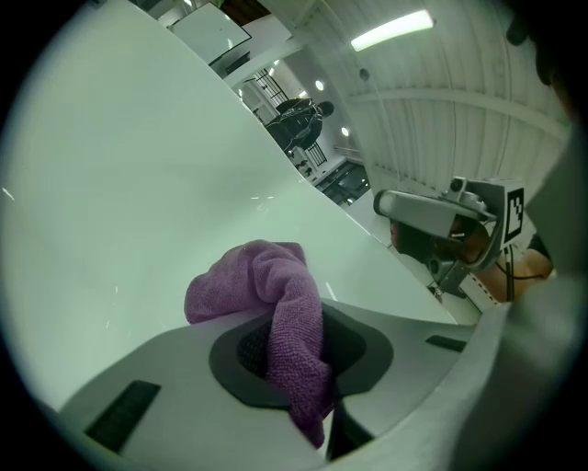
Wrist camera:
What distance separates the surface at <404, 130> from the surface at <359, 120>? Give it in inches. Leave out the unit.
42
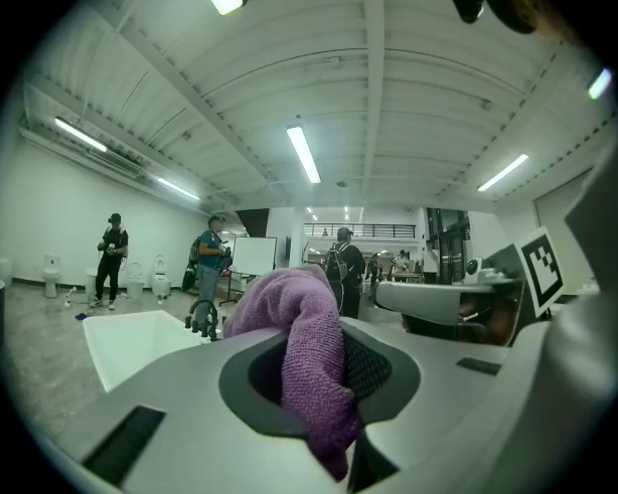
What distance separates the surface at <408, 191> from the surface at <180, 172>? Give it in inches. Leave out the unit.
185
